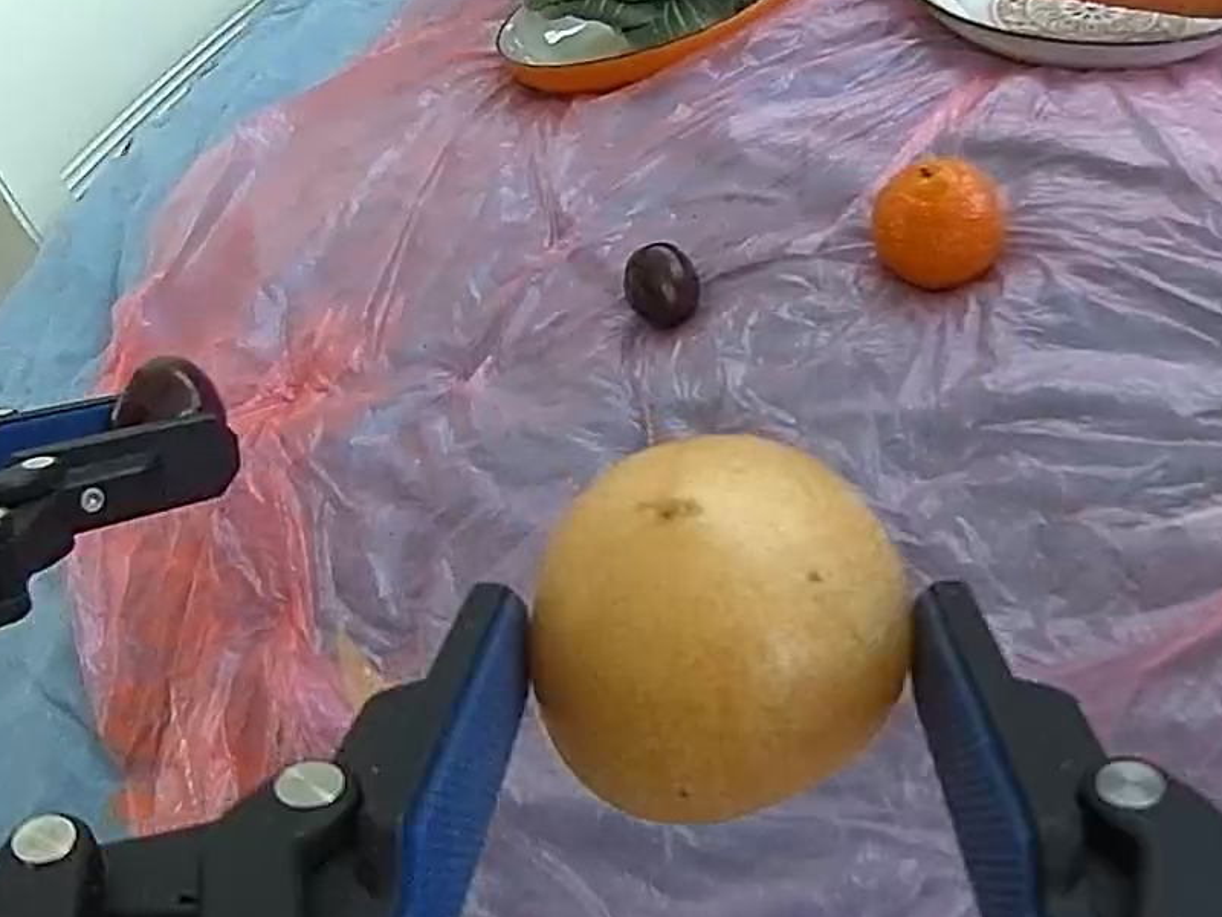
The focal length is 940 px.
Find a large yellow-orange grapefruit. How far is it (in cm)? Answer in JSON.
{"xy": [721, 627], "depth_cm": 10.2}
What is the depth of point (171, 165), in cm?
55.5
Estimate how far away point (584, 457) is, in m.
0.292
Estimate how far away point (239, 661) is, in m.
0.259
